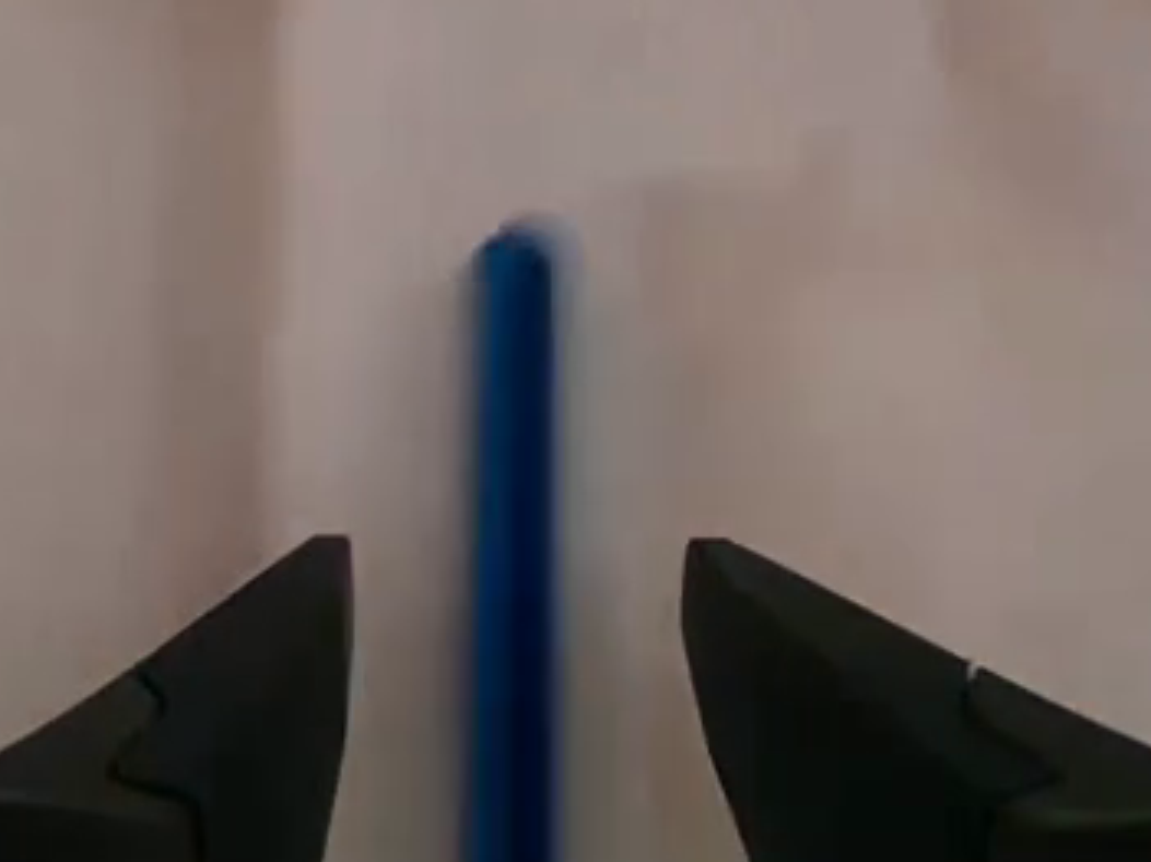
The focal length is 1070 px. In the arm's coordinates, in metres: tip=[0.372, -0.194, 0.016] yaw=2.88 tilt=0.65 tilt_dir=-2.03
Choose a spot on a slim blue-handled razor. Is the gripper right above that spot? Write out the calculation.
Slim blue-handled razor: pixel (509, 581)
Where the gripper would land: (497, 609)
Error right in the image: about 0.002 m
Error up in the image: about 0.004 m
Image right, in the arm's axes = (cos(yaw), sin(yaw)) = (cos(2.88), sin(2.88)) = (-0.966, 0.259)
Image up, in the arm's axes = (-sin(yaw), cos(yaw)) = (-0.259, -0.966)
Move = error right * image right + error up * image up = 0.002 * (-0.966, 0.259) + 0.004 * (-0.259, -0.966) = (-0.003, -0.003) m
Target = tip + move = (0.372, -0.194) + (-0.003, -0.003) = (0.369, -0.197) m
Distance to move = sqrt((-0.003)^2 + (-0.003)^2) = 0.004 m
Lined up (within 0.02 m)? 0.004 < 0.02, so yes
